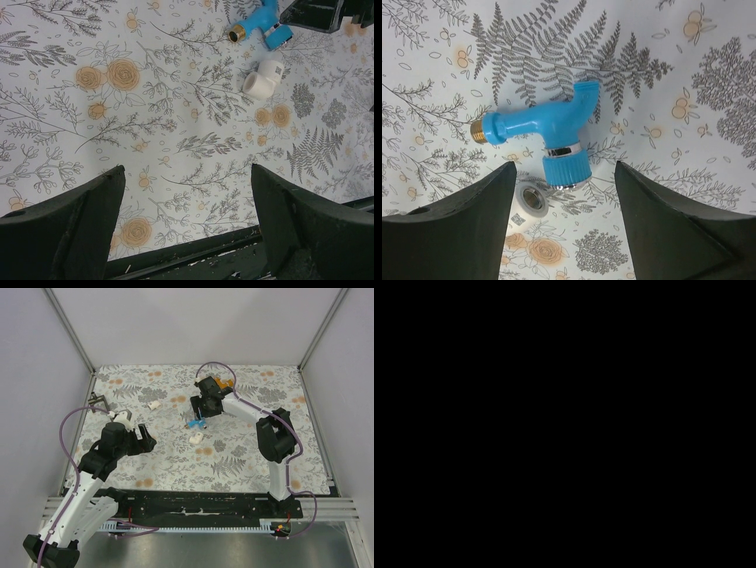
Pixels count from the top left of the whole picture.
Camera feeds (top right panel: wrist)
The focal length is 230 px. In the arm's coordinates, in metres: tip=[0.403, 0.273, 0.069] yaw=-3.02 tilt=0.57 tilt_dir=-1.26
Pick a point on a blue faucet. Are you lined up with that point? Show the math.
Blue faucet: pixel (551, 131)
Spot straight below the gripper: (568, 153)
Gap right in the image ≈ -0.013 m
Gap up in the image ≈ 0.016 m
Image right, in the arm's axes = (cos(yaw), sin(yaw)) = (cos(-3.02), sin(-3.02)) = (-0.993, -0.121)
Image up, in the arm's axes = (-sin(yaw), cos(yaw)) = (0.121, -0.993)
Move = gap right * image right + gap up * image up = -0.013 * (-0.993, -0.121) + 0.016 * (0.121, -0.993) = (0.015, -0.014) m
New position = tip + move = (0.403, 0.273) + (0.015, -0.014) = (0.418, 0.259) m
Length of the move = sqrt(0.015^2 + (-0.014)^2) = 0.021 m
Lined up (within 0.02 m)? 0.021 >= 0.02, so no
